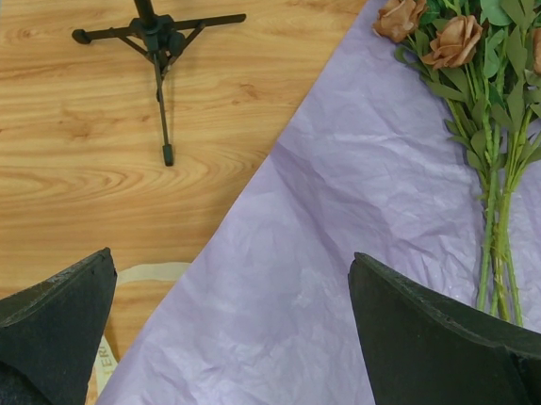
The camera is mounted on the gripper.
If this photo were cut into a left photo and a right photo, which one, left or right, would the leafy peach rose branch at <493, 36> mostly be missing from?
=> Left.
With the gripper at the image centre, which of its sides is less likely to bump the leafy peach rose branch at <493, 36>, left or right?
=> Left.
